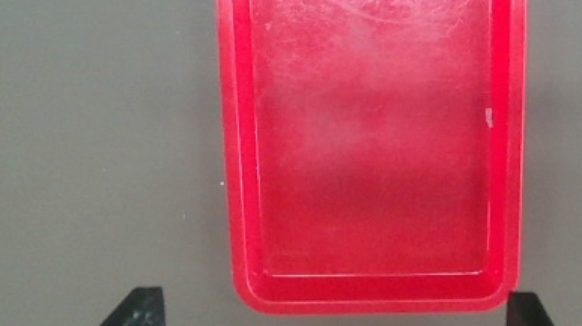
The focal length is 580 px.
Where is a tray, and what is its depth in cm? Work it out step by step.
Location: (370, 63)
Opposite edges: (225, 132), (522, 128)
Size in the image = sqrt((522 - 225)**2 + (132 - 128)**2) = 297 px
Actual size ~ 26.8 cm
Distance = focal length * actual size / size in the image = 580 * 26.8 / 297 = 52.3 cm
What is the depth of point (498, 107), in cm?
53.7
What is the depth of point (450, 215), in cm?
56.0
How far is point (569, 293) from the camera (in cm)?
57.6
